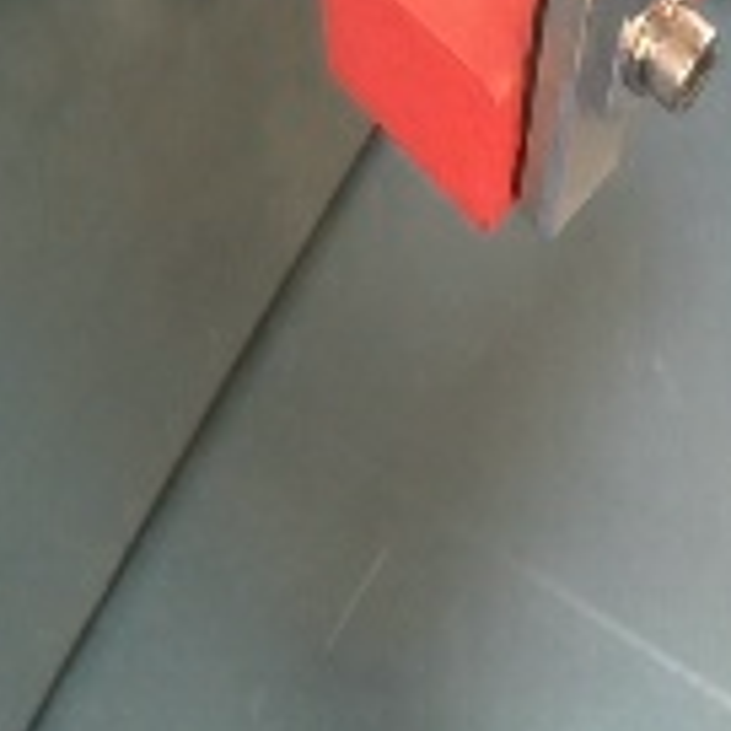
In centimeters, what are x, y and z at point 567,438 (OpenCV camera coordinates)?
(7.0, 1.8, 29.0)

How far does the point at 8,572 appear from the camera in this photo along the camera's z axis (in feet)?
0.81

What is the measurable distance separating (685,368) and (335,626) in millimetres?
142

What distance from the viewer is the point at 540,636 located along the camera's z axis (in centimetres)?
26.4

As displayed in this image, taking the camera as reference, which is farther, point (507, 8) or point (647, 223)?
point (647, 223)

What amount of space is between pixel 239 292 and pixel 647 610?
6.15 inches

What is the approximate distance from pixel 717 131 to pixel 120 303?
24.6 centimetres

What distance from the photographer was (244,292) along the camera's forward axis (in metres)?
0.30

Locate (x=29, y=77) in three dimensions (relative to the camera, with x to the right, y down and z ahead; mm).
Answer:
(-100, -64, 249)

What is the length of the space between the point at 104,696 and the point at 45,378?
0.07 meters

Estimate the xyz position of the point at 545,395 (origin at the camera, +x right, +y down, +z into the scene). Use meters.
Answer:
(0.064, 0.007, 0.297)

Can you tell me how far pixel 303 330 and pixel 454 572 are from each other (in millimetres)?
86

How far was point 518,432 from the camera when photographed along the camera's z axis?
0.29m

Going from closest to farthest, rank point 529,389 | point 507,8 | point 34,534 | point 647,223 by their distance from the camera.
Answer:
point 507,8, point 34,534, point 529,389, point 647,223

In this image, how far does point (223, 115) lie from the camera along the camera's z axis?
29.2cm

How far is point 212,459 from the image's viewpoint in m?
0.29

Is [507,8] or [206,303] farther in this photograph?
[206,303]

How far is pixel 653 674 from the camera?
25.9 centimetres

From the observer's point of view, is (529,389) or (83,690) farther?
(529,389)

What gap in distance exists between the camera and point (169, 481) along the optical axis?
287mm

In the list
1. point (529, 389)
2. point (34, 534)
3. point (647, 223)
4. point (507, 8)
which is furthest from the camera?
point (647, 223)

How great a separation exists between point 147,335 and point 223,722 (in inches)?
3.60

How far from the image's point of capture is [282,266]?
12.17 inches
